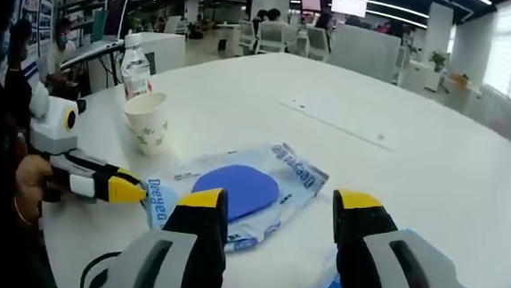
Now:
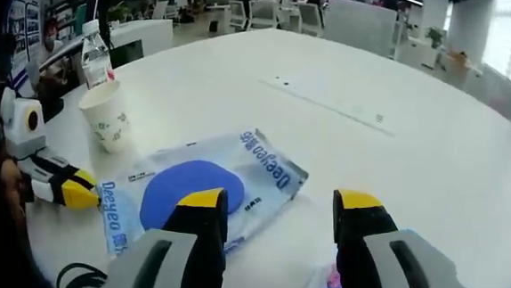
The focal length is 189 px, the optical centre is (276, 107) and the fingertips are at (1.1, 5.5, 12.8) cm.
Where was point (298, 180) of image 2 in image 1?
[321, 180]
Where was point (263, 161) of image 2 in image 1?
[293, 167]
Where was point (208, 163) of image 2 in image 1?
[248, 167]
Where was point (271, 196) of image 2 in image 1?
[299, 193]
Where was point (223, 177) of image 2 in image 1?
[261, 179]
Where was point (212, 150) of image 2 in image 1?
[250, 157]
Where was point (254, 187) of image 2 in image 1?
[286, 186]
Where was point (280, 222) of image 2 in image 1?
[307, 213]
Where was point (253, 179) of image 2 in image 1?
[285, 180]
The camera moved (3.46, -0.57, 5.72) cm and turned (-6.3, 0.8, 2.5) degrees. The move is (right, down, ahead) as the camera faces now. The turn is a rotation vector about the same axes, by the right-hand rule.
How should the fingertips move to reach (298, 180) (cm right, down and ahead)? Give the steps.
Same point in image 1: (321, 180)
Lens distortion: too large to triangulate
Depth by eye ~ 16.7 cm
Right of the camera ~ 2.1 cm
Down from the camera ~ 6.8 cm
Offset = (right, down, depth) - fingertips = (2.1, 6.8, 16.7) - (1.1, 5.5, 12.8) = (1.0, 1.3, 3.9) cm
Between the fingers? no
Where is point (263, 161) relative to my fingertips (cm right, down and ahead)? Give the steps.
Same point in image 1: (293, 167)
Lens distortion: small
With the camera's turn undone = (293, 167) rotated by (6.3, -0.8, -2.5) degrees = (292, 144)
Shift in x = 292 - 263 = 29 px
Pixels from centre = 292 - 276 = 16 px
Depth = (focal length * move right - pixels from centre * move ahead) / shift = (189 * 3.46 - 16 * 5.72) / 29 = (653.94 - 91.52) / 29 = 562.42 / 29 = 19.4 cm
Right of the camera ~ -1.3 cm
Down from the camera ~ 5.7 cm
Offset = (right, down, depth) - fingertips = (-1.3, 5.7, 19.4) - (1.1, 5.5, 12.8) = (-2.4, 0.2, 6.6) cm
Between the fingers? no
